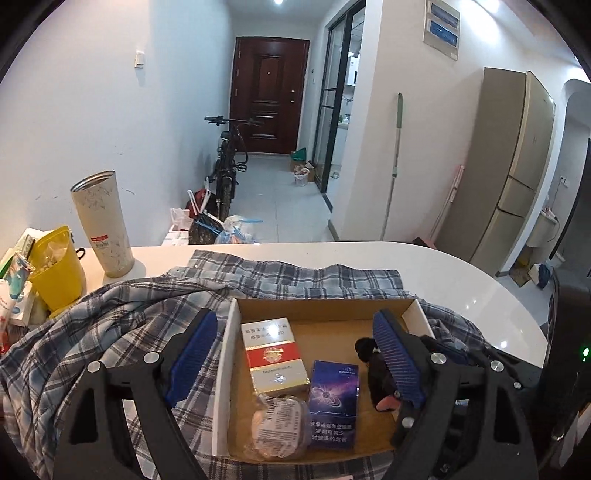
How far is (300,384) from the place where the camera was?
0.646ft

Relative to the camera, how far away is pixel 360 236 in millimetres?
1660

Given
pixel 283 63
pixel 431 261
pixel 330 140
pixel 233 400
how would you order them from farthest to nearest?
pixel 283 63 > pixel 330 140 > pixel 431 261 > pixel 233 400

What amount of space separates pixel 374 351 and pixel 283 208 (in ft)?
6.734

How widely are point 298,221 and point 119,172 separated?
1498 millimetres

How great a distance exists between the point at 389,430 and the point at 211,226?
1.400 metres

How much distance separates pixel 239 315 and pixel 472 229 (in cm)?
179.2

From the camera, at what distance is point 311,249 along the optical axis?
428mm

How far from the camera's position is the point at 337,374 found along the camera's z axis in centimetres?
20.7

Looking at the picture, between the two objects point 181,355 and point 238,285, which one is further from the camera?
point 238,285

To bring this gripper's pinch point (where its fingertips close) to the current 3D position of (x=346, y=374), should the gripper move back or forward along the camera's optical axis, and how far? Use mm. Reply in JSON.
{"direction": "forward", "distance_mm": 77}

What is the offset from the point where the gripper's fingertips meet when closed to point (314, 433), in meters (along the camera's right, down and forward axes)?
(0.018, 0.133, 0.025)

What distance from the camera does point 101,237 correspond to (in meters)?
0.250

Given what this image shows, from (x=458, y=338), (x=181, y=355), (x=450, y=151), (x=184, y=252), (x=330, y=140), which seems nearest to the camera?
(x=181, y=355)

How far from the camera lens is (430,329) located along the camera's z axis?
0.233 metres

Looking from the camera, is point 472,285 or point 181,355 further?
point 472,285

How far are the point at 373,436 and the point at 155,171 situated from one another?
1502 millimetres

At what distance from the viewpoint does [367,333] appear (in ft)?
0.896

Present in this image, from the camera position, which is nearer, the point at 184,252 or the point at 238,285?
the point at 238,285

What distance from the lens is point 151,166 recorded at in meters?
1.075

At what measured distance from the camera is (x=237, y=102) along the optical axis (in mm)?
3135

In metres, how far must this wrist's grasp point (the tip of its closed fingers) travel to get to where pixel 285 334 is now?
0.128

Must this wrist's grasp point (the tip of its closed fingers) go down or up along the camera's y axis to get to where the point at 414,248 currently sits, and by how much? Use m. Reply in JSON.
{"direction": "up", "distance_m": 0.036}

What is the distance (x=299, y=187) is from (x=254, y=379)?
2610 millimetres

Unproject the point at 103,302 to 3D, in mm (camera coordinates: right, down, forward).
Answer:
(-237, 67, 201)

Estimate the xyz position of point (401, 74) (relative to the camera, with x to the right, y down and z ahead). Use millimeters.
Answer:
(654, -1076, 972)

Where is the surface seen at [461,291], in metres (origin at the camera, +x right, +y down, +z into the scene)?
(0.340, 0.088, 0.368)
